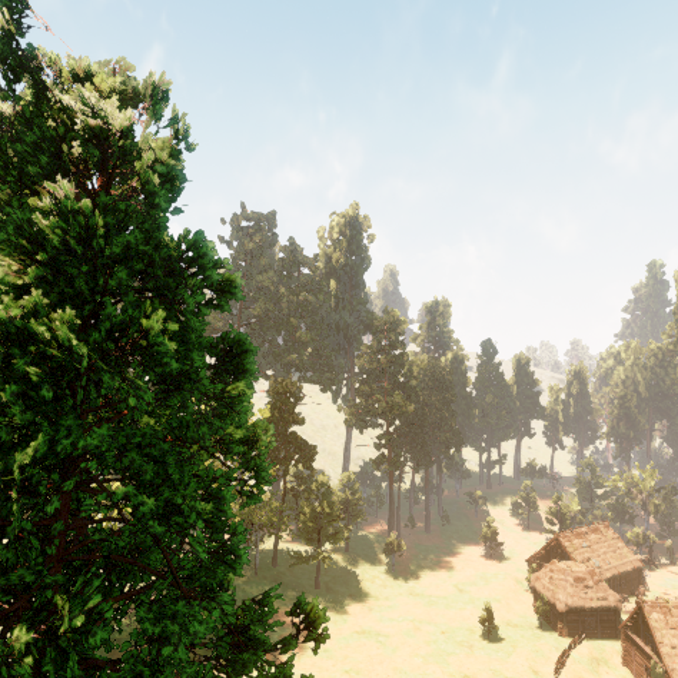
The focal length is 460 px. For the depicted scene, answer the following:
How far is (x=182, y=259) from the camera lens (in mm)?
8957

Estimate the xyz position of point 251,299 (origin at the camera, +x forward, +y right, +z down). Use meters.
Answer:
(76.40, -14.78, -6.39)

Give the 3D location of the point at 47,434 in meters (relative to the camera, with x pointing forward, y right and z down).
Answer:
(6.90, -4.47, 1.47)

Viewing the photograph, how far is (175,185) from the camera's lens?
1007 cm

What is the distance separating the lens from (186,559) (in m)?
9.61

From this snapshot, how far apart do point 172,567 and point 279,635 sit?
147 ft

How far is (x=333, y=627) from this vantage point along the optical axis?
47958 millimetres

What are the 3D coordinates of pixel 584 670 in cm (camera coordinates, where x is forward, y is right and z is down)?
(4197, 2285, 3101)

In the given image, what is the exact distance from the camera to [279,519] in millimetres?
58541

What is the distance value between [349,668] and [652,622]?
2712cm

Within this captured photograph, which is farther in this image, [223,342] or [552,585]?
[552,585]

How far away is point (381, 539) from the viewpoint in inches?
2817

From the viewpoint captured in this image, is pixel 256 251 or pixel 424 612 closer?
pixel 424 612

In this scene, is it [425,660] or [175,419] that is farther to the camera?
[425,660]

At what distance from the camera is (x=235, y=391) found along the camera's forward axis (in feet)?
31.0

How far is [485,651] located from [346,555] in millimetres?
24080

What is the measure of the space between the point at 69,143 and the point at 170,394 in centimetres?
523

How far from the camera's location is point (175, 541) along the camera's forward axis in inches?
418

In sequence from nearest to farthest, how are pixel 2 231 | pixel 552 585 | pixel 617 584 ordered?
1. pixel 2 231
2. pixel 552 585
3. pixel 617 584

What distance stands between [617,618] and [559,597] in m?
6.31

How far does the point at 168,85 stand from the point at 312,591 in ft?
190

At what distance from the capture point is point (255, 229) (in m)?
80.4

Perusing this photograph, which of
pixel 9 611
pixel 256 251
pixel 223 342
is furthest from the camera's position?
pixel 256 251
